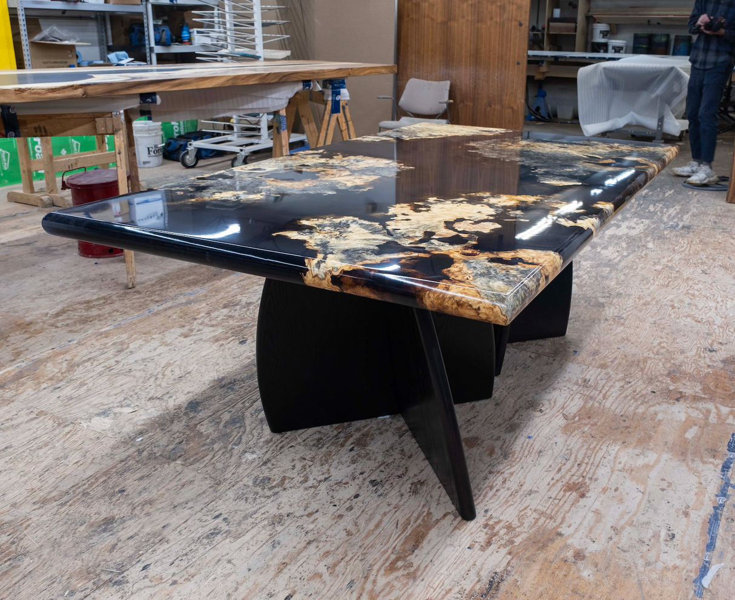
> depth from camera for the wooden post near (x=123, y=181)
432.7 centimeters
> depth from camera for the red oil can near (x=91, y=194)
464.9 centimeters
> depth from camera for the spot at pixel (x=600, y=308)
415.4 centimeters
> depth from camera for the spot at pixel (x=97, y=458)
320.5 centimeters
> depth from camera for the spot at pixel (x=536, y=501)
304.4 centimeters
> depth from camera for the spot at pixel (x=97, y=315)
408.3 centimeters
